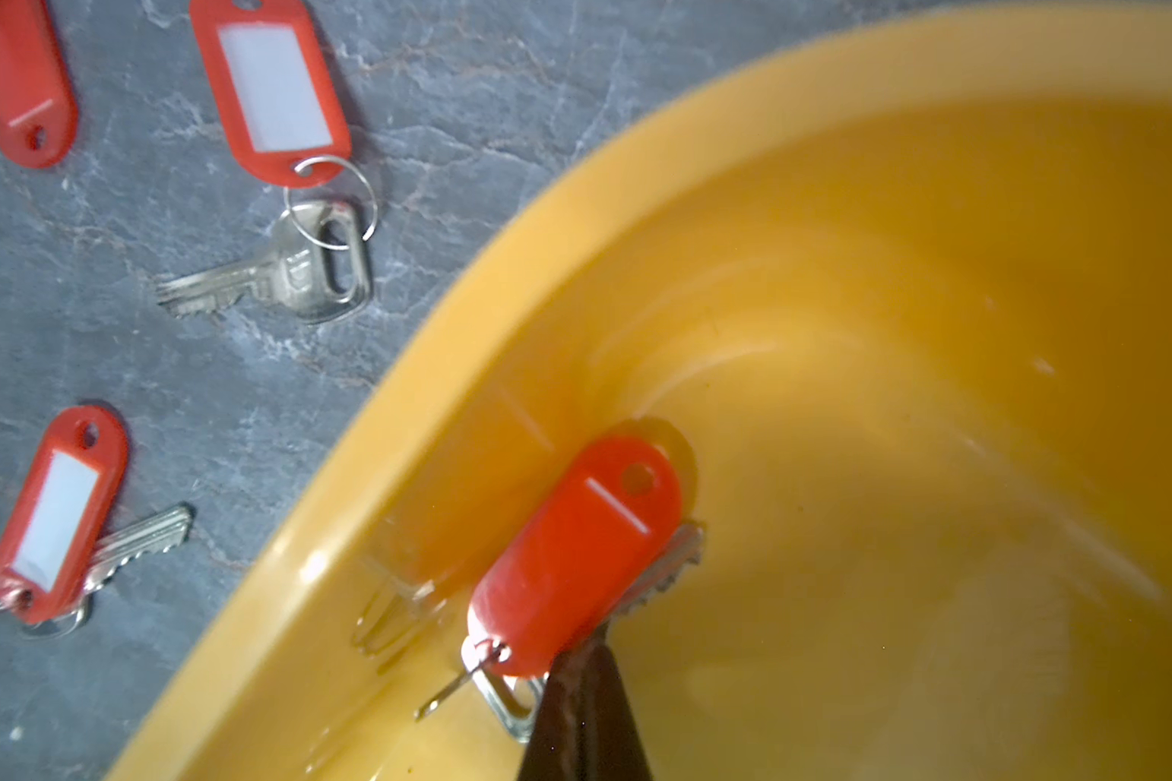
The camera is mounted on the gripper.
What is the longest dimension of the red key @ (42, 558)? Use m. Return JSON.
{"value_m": 0.050}
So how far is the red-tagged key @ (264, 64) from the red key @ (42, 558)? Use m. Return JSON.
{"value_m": 0.118}
